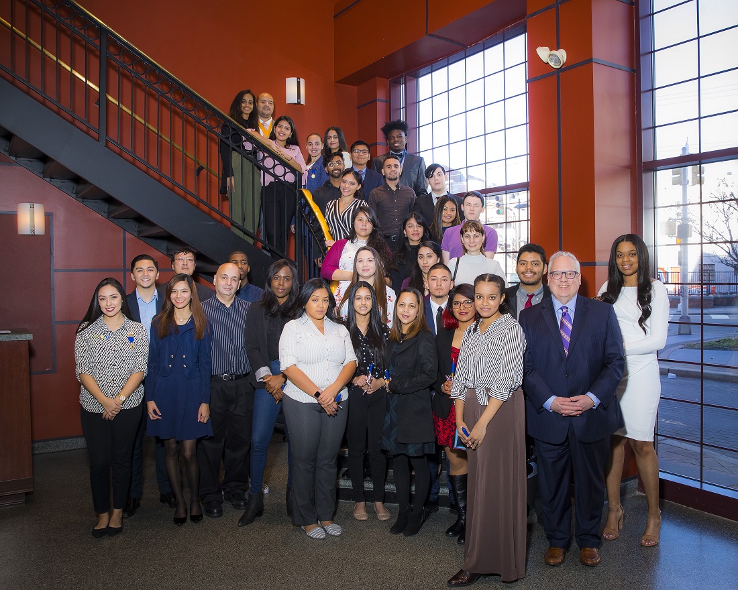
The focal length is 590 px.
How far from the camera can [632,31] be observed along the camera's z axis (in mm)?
4824

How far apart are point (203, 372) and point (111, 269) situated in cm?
268

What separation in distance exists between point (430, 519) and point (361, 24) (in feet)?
20.3

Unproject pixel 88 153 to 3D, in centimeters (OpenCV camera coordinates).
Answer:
(-227, -115, 480)

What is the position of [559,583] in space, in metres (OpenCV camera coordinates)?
(0.98, 1.48, 3.04)

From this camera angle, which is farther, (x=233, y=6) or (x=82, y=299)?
(x=233, y=6)

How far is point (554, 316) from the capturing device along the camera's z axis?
322cm

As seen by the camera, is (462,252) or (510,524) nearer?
(510,524)

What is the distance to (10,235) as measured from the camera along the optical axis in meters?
5.46

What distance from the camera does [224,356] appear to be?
3912mm

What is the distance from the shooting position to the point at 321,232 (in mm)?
5422

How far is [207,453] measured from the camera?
3.95 m

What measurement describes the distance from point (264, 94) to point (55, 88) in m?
2.08

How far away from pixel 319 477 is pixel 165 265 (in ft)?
10.9

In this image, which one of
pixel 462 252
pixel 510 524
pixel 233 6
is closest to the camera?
pixel 510 524

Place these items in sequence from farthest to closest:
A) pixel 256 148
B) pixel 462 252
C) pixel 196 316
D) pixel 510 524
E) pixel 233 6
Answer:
pixel 233 6
pixel 256 148
pixel 462 252
pixel 196 316
pixel 510 524

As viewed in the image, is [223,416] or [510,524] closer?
[510,524]

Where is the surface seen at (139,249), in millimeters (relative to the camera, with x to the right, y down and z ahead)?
(-2315, -464, 5973)

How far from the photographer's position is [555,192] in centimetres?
496

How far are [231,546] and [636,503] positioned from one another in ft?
9.39

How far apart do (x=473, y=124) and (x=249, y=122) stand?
2.53 meters

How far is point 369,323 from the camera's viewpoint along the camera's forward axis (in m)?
3.78

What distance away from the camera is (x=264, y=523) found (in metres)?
3.82
